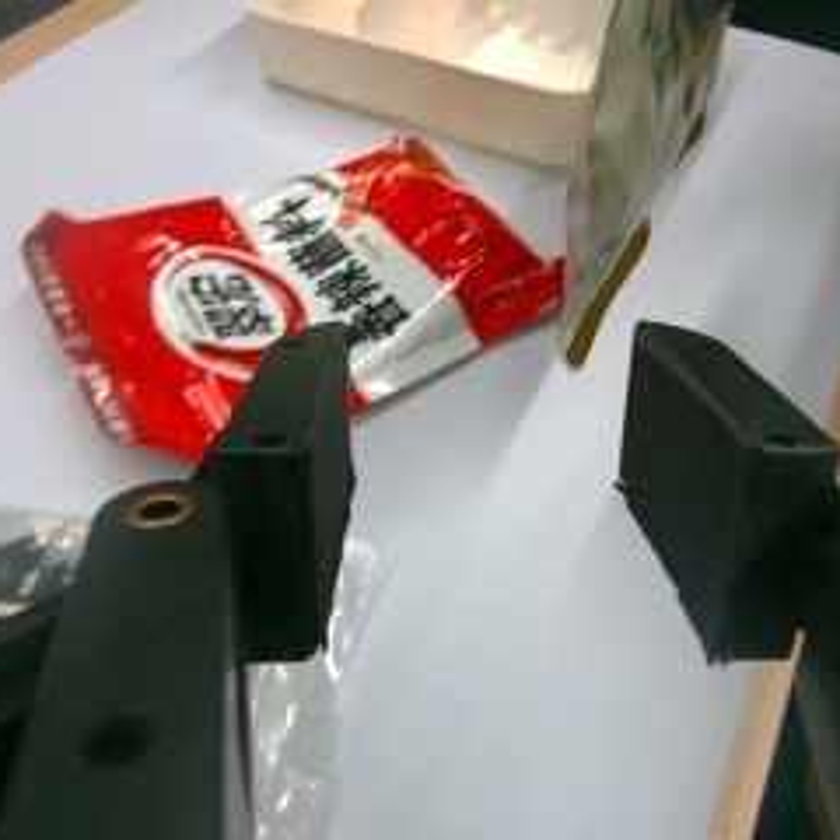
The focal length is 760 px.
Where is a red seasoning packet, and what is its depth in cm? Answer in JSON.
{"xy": [365, 246], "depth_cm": 36.6}
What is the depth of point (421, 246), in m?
0.360
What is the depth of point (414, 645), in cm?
26.1
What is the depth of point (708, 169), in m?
0.427
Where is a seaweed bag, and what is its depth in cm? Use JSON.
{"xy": [628, 103], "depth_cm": 20.7}
